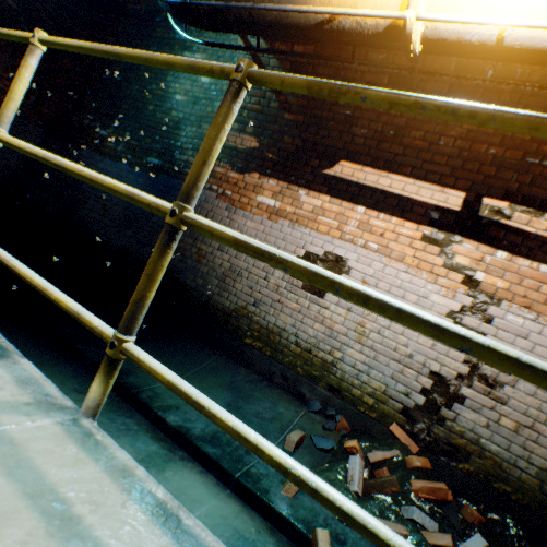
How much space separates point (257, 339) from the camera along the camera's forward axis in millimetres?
4434

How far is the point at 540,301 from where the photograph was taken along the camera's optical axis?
10.8 ft

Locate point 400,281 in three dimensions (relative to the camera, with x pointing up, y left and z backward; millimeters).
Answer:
(-86, -1397, -3853)

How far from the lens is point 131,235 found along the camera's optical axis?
222 inches

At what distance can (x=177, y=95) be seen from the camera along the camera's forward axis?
5.81 m

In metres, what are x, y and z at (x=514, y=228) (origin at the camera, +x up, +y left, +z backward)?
(0.44, -2.37, -3.44)

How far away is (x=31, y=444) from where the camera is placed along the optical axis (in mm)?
910

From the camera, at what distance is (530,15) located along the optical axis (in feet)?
6.77

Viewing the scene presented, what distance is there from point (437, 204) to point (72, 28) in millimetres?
7591

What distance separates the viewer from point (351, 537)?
2540mm

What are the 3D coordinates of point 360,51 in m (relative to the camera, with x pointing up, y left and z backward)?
(2.39, -0.94, -3.80)

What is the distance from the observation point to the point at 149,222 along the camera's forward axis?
18.2 feet

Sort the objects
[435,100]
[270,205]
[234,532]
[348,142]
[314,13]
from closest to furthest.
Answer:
[435,100] < [234,532] < [314,13] < [348,142] < [270,205]

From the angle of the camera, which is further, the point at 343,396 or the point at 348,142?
the point at 348,142

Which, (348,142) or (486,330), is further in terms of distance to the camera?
(348,142)

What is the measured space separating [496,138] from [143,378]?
167 inches

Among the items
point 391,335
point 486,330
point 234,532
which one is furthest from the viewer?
point 391,335

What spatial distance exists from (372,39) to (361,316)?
103 inches

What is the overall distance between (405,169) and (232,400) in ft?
10.4

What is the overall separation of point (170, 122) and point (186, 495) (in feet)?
17.5

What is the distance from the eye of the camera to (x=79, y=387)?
10.3 feet

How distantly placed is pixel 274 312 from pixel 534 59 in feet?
10.8

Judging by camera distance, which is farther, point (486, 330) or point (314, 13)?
point (486, 330)
